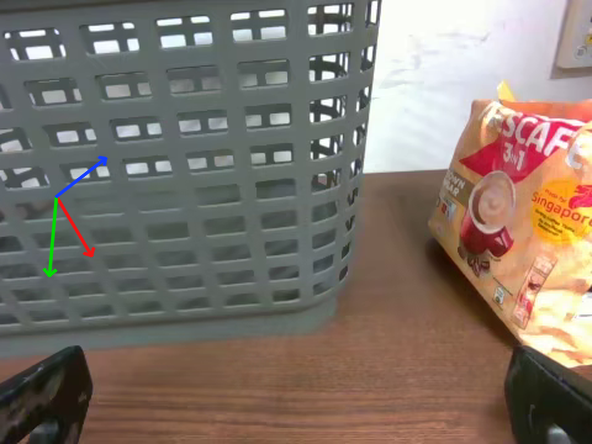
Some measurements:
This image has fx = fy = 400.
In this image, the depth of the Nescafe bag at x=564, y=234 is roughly 10 inches.
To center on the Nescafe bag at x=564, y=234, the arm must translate right.
